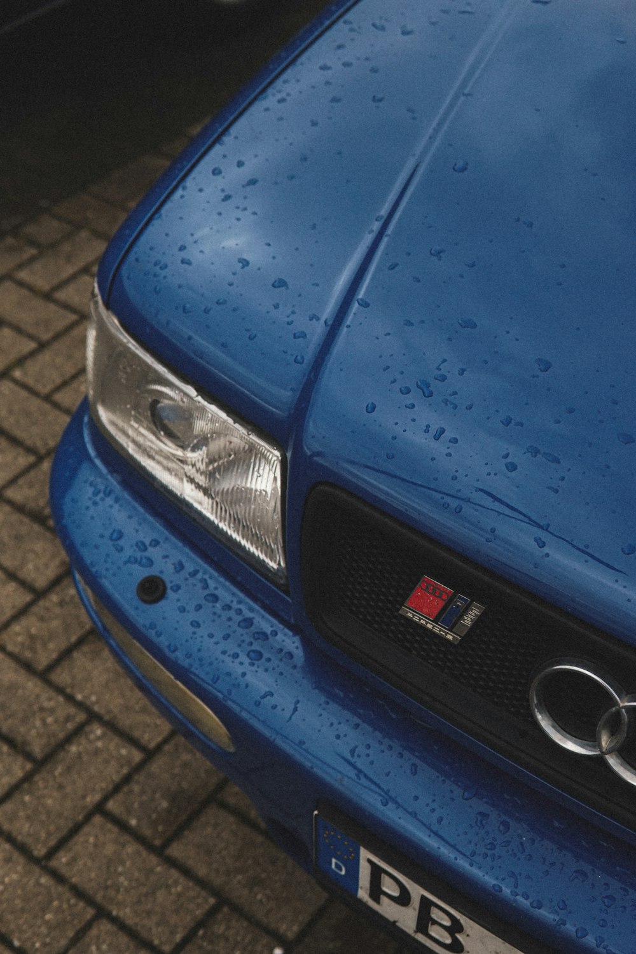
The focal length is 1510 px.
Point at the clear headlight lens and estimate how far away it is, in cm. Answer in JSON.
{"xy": [187, 442], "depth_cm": 150.1}
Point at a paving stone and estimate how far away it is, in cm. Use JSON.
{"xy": [248, 869], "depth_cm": 179.7}
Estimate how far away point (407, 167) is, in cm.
145.1
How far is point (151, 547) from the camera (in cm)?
153.6
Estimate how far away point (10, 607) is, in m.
2.071
